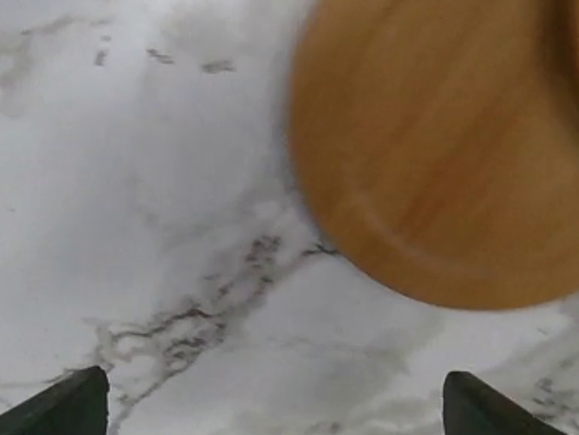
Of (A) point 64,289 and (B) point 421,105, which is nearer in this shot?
(B) point 421,105

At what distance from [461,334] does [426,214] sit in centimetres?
3.8

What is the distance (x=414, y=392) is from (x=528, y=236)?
56mm

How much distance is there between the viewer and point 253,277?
0.561 feet

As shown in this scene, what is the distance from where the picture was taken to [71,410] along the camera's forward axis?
0.123m

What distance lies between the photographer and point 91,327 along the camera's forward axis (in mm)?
183

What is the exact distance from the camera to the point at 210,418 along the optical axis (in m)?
0.191

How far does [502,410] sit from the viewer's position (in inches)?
4.46

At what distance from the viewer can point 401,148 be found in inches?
5.77

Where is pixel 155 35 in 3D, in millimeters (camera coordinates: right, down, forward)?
(-29, -39, 151)

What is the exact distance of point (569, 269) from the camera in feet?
0.496

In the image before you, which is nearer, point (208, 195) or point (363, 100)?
point (363, 100)

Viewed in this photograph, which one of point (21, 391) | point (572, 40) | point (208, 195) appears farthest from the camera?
point (21, 391)

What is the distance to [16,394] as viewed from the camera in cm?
19.6

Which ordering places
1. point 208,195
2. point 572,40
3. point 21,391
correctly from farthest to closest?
point 21,391
point 208,195
point 572,40

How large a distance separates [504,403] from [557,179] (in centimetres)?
5.1

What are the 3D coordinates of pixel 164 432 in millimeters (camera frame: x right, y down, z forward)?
(-37, 64, 195)

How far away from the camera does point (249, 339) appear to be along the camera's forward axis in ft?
0.586

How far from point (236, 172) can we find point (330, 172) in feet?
0.079

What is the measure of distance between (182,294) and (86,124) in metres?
0.048

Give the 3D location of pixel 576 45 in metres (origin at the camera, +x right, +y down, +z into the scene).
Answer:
(0.053, -0.032, 0.128)

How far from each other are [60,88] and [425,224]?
8.8cm

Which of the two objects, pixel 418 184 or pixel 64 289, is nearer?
pixel 418 184
